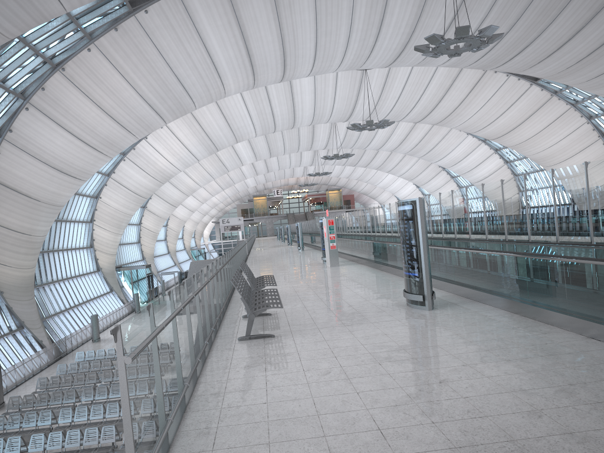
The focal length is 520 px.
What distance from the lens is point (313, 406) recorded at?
15.0 feet

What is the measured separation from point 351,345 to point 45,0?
14.5m

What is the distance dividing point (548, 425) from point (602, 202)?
5.51 meters

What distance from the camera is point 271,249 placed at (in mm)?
42669

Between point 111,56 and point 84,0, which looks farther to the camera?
point 111,56

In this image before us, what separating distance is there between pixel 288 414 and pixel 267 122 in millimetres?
45752

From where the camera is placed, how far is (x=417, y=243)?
874cm

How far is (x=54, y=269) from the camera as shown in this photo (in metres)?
38.0

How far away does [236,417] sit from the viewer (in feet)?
14.6

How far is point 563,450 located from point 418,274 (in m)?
5.50

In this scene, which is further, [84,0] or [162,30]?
[162,30]

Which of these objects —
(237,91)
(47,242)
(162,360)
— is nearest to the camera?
(162,360)

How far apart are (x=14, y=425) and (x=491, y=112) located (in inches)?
1777

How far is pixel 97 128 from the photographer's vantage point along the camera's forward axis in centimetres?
2897

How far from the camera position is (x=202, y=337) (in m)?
7.05

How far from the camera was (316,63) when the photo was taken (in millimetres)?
32667

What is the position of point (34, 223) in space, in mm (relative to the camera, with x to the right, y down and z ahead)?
(-15580, -189, 30466)

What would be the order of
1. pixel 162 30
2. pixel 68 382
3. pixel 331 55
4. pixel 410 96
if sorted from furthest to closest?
pixel 410 96
pixel 331 55
pixel 162 30
pixel 68 382

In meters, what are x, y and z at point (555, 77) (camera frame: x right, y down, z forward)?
(17.82, -10.45, 36.71)

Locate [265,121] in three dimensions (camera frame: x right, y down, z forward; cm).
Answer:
(-340, -966, 4827)

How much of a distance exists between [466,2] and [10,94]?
23689mm

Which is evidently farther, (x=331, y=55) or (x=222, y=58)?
(x=331, y=55)

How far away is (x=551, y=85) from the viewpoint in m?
45.1
